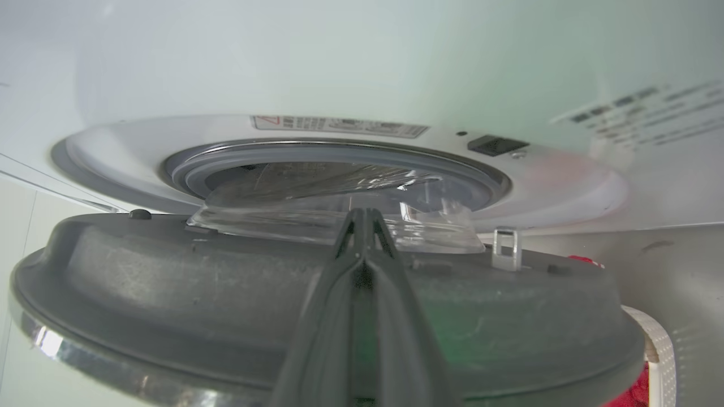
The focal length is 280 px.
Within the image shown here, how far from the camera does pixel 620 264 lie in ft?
1.502

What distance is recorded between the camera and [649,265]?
425mm

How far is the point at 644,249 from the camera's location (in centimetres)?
43.2

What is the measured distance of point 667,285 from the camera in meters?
0.402

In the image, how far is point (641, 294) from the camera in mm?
429

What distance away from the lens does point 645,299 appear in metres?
0.424
